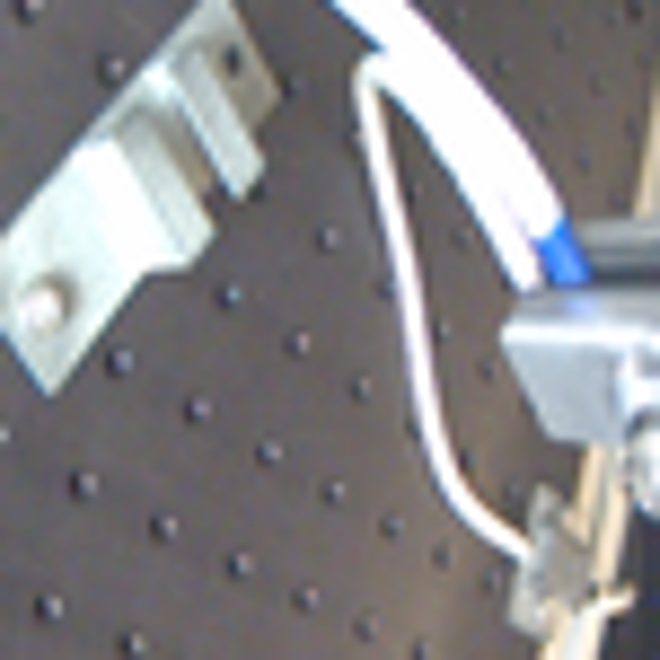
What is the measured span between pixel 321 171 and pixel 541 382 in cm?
14.3

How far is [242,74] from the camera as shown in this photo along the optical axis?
24.3 cm

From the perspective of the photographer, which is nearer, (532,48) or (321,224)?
(321,224)

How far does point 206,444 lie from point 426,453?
3.10 inches

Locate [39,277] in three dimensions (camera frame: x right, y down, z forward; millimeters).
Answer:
(-69, -9, 211)

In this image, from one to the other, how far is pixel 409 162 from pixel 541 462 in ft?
0.322

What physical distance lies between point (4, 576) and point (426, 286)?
0.145 meters

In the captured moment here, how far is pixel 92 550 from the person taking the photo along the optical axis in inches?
8.77

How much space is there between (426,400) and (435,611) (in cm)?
5.3

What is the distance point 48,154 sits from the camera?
21.5 centimetres

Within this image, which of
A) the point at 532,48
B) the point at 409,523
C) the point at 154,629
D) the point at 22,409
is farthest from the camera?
the point at 532,48

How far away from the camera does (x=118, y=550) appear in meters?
0.227

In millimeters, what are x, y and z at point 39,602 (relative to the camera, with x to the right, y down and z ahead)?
(-72, 51, 219)

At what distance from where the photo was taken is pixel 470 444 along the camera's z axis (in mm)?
301

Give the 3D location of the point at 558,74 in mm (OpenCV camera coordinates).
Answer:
(84, -70, 327)

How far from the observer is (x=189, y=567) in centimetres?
23.9

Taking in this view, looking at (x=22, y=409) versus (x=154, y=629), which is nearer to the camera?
(x=22, y=409)

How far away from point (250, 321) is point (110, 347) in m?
0.042

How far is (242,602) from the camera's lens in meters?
0.249

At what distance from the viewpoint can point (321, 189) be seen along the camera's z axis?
26.4cm

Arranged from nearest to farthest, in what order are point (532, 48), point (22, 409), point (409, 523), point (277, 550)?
point (22, 409) → point (277, 550) → point (409, 523) → point (532, 48)

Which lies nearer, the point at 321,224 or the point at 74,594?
the point at 74,594

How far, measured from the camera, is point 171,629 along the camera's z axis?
0.774 feet
